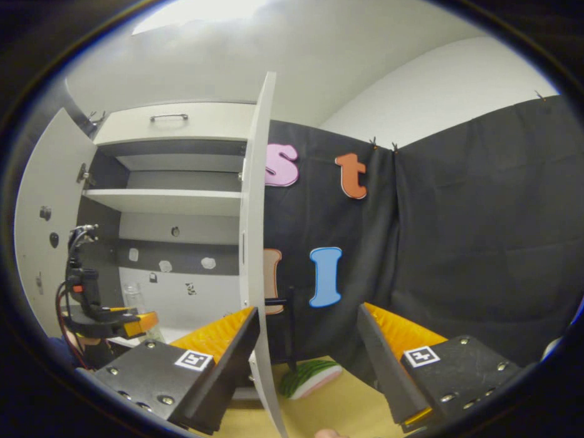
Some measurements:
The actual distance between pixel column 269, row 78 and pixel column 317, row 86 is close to 1.842 m.
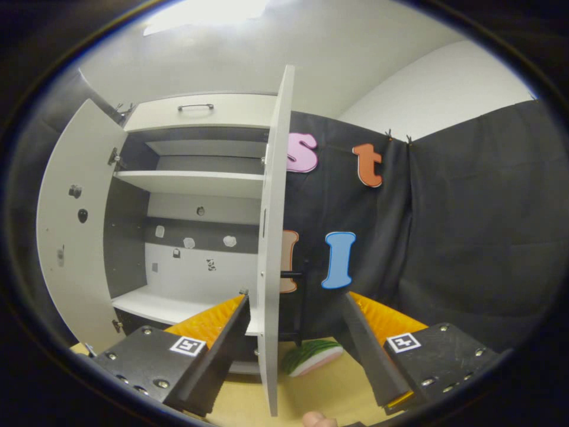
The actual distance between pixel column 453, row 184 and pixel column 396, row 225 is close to 0.377 m.
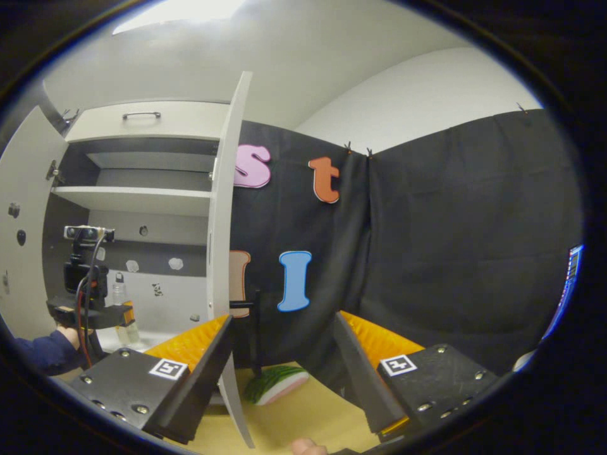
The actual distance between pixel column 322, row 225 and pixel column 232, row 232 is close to 0.409 m.
